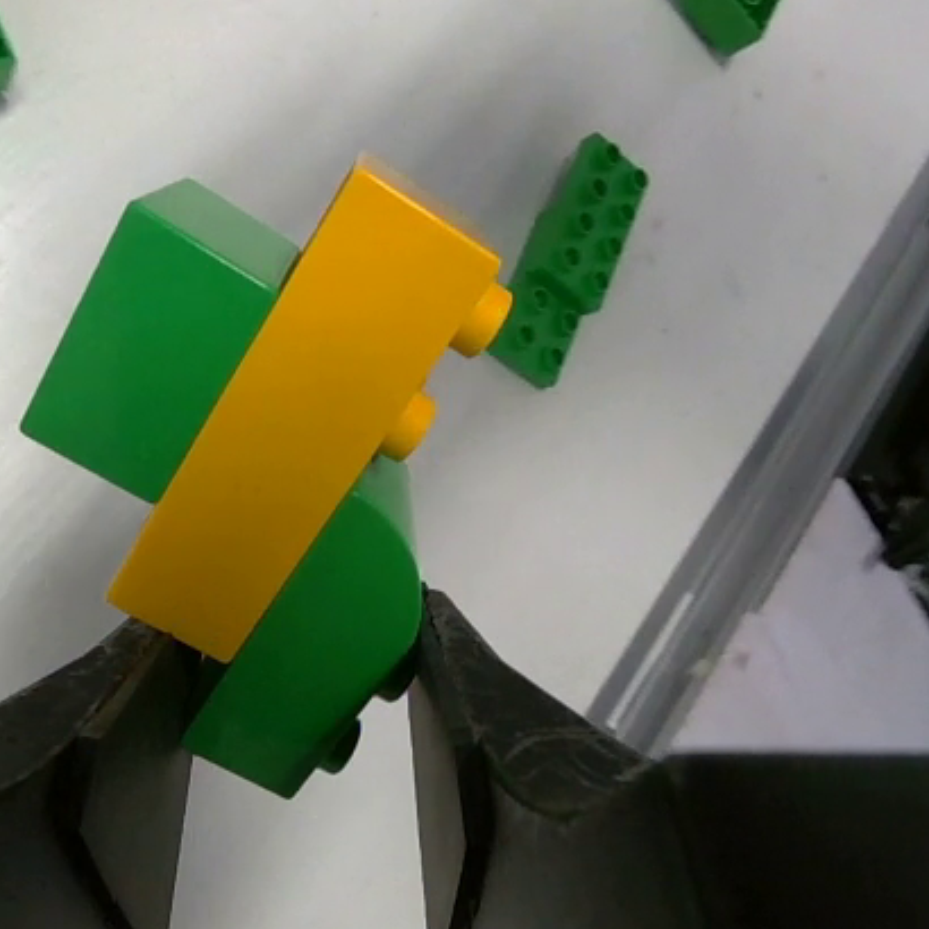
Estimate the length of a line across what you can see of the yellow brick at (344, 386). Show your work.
Real size ≈ 6.3 cm
Edge pixels: (194, 646), (441, 221)
Apparent size = √((441 − 194)² + (646 − 221)²) = 492 px
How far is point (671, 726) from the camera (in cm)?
38.0
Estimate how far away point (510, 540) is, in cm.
34.2
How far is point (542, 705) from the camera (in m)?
0.093
